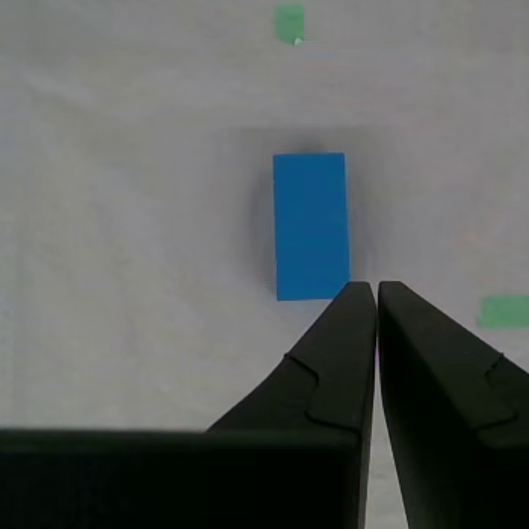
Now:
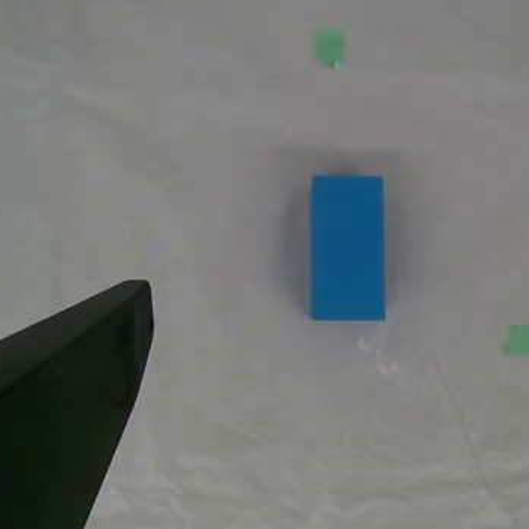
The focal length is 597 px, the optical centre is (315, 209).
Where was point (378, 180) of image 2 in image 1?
[339, 156]
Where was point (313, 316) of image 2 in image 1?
[278, 296]
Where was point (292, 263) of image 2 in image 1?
[258, 244]
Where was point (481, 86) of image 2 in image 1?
[446, 57]
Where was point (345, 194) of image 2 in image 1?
[305, 170]
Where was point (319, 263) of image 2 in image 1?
[281, 242]
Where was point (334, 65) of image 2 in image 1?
[295, 41]
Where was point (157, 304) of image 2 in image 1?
[123, 290]
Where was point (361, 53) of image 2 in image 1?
[322, 28]
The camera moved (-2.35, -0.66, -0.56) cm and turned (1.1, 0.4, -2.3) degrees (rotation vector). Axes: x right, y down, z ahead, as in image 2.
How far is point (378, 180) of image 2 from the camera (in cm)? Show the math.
In image 1: (339, 156)
Lens distortion: small
With the camera's turn undone = (339, 156) rotated by (-1.1, -0.4, 2.3) degrees = (337, 168)
Parallax in x = 337 − 378 = -41 px
Pixels from centre = 337 − 315 = 22 px
Depth = (focal length × move right − pixels from centre × move ahead) / parallax = (597 × (-2.35) − 22 × (-0.56)) / (-41) = (-1402.95 − (-12.32)) / (-41) = -1390.63 / (-41) = 33.9 cm
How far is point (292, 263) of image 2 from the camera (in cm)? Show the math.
In image 1: (258, 244)
Lens distortion: small
With the camera's turn undone = (258, 244) rotated by (-1.1, -0.4, 2.3) degrees = (252, 253)
Parallax in x = 252 − 292 = -40 px
Pixels from centre = 252 − 315 = -63 px
Depth = (focal length × move right − pixels from centre × move ahead) / parallax = (597 × (-2.35) − (-63) × (-0.56)) / (-40) = (-1402.95 − 35.28) / (-40) = -1438.23 / (-40) = 36.0 cm
